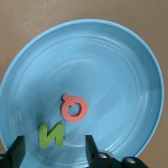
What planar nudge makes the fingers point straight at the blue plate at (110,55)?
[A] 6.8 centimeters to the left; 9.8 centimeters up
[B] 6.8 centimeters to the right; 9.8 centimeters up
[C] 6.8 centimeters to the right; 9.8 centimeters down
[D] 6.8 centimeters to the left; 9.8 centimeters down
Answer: [B] 6.8 centimeters to the right; 9.8 centimeters up
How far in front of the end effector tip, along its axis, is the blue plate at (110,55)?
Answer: 1.9 centimeters
